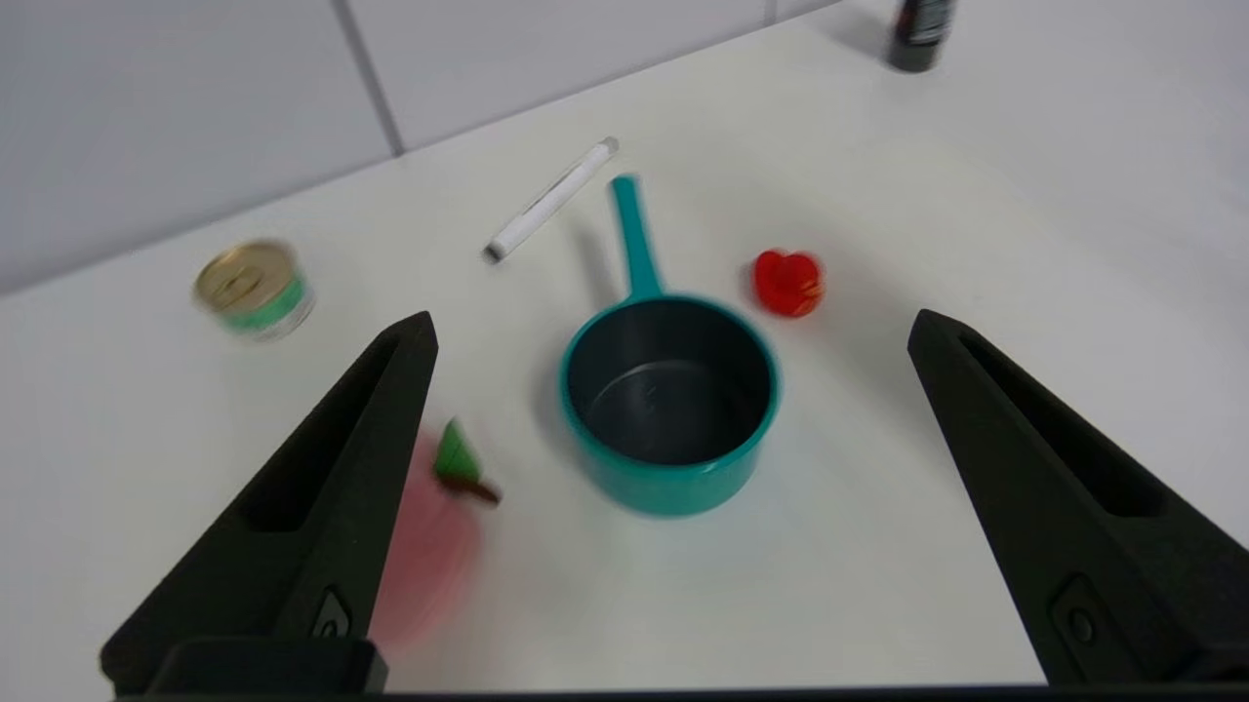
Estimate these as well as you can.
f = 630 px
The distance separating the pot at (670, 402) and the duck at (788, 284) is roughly 107 mm.
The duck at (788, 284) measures 47 mm across.
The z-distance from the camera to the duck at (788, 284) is 396 mm.
